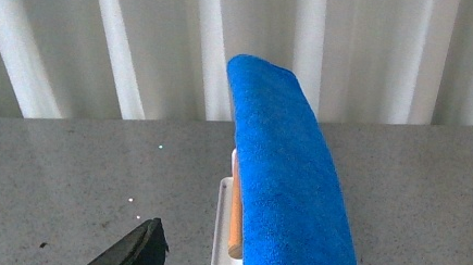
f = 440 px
How far is the towel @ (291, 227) from me, looking through this camera?
=> 305mm.
How big is the sideways gap from the hand to the towel, and which way?
=> Left 12mm.
Camera view: the wooden rod left or right of the gripper?
=> Left.
